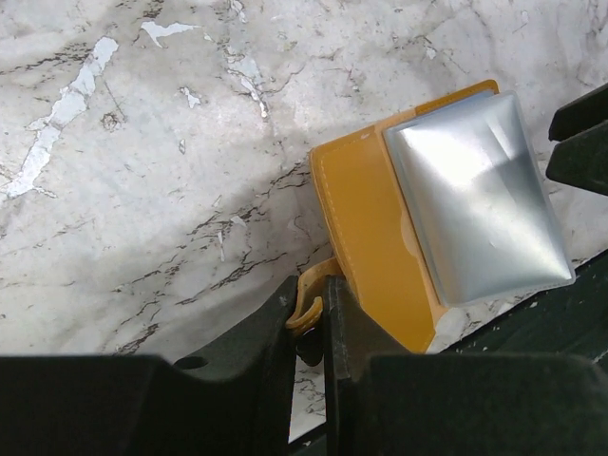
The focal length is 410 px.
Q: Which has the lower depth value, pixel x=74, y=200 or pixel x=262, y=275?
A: pixel x=74, y=200
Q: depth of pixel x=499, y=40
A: 23.1 cm
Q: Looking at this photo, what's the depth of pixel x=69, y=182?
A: 14.6 cm
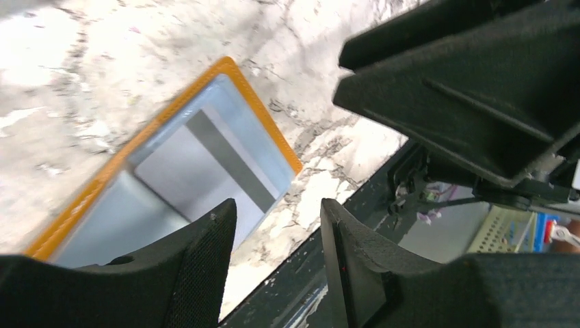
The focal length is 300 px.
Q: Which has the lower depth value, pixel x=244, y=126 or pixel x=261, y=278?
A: pixel x=244, y=126
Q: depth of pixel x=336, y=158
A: 27.7 cm
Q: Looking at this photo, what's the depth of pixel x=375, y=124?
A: 31.5 cm
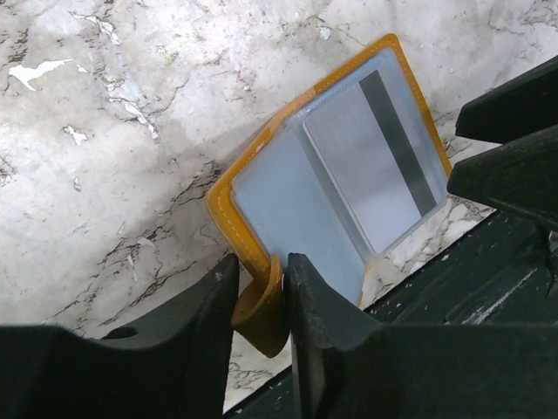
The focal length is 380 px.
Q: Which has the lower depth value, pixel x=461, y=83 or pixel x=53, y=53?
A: pixel x=53, y=53
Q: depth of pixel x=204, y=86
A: 16.8 cm
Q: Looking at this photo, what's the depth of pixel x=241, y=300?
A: 13.7 cm
